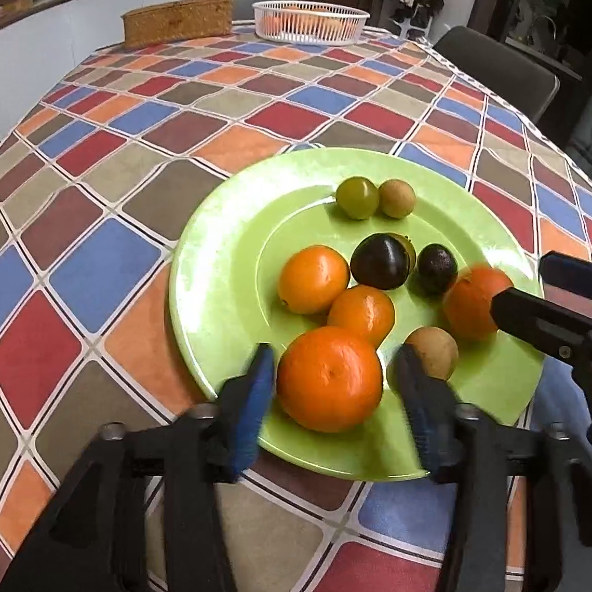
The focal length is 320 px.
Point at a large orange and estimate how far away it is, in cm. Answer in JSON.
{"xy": [328, 379], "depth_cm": 9.6}
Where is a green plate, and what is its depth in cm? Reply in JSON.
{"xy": [214, 281], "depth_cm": 15.1}
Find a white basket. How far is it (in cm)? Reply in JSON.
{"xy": [310, 21], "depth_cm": 48.7}
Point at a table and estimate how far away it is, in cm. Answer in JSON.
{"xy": [130, 136], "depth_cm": 25.0}
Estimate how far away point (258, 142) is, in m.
0.259
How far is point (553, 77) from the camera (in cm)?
40.7
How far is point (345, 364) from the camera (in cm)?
9.9
